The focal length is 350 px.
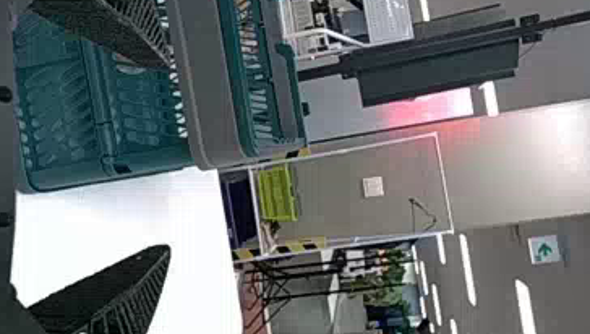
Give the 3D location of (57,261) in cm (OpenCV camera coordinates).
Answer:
(-26.3, 10.5, 40.3)

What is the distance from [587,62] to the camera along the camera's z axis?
235.6 centimetres

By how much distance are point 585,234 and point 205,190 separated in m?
3.113

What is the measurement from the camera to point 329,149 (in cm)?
237.0

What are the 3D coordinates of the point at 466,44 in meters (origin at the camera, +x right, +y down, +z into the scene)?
(0.733, -0.525, 1.454)

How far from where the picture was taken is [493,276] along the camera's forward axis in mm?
4488

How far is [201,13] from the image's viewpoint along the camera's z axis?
304 millimetres

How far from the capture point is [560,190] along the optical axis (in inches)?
81.23

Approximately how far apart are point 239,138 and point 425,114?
214.1 cm

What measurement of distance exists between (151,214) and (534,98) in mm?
3540

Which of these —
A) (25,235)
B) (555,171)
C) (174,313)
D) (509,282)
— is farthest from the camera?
(509,282)

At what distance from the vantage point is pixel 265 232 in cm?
211.9

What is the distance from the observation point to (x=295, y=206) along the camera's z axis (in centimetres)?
213.8

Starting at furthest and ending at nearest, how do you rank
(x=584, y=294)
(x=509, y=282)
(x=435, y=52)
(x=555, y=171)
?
(x=509, y=282) → (x=584, y=294) → (x=555, y=171) → (x=435, y=52)

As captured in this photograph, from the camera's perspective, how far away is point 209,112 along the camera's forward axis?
310mm

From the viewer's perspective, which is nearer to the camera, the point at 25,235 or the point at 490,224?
the point at 25,235

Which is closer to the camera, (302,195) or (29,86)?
(29,86)

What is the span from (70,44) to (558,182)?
2515 millimetres

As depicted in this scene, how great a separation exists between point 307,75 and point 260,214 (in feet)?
2.953

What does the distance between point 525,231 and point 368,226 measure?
2.228m

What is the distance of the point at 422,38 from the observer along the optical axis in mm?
1537

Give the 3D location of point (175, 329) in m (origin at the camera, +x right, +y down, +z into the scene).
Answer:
(-0.194, 0.266, 0.590)

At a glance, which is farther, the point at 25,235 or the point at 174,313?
the point at 174,313
